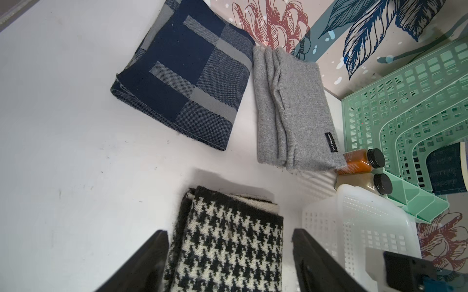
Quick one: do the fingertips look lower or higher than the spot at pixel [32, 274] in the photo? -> higher
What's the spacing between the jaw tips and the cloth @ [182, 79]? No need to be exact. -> 29 centimeters
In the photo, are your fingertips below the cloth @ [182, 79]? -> yes
